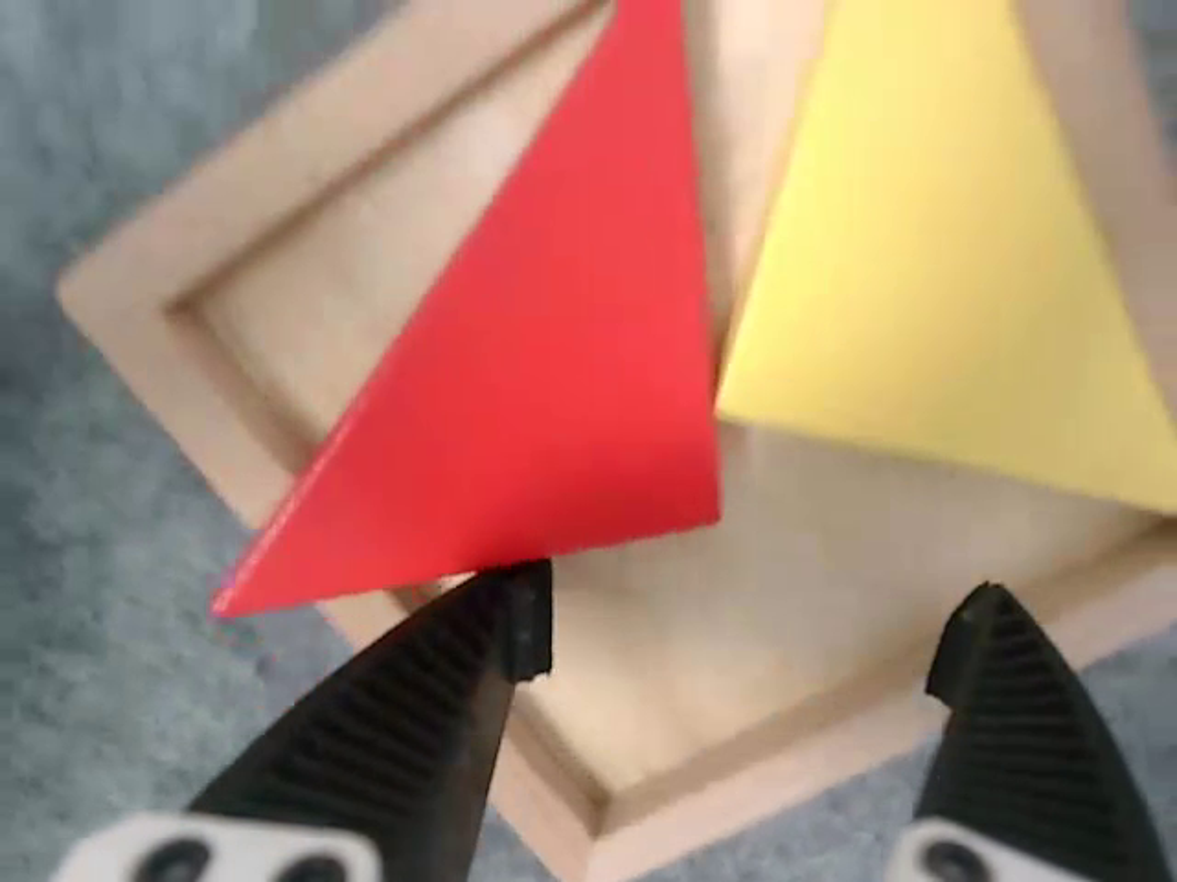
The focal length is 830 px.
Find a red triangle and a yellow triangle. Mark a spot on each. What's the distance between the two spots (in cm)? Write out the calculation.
Red triangle: at (532, 403), depth ≈ 11.4 cm
Yellow triangle: at (938, 274), depth ≈ 10.9 cm
Gap in the image plane ≈ 5.6 cm
Depth gap = 11.4 − 10.9 = 0.5 cm
Straight-line distance = √(gap in the image plane² + depth gap²) = √(5.6² + 0.5²) = 5.6 cm
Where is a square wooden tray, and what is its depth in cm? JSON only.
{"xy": [153, 340], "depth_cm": 11.8}
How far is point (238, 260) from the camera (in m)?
0.115
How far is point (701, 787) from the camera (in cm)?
14.2
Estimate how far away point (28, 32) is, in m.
0.112
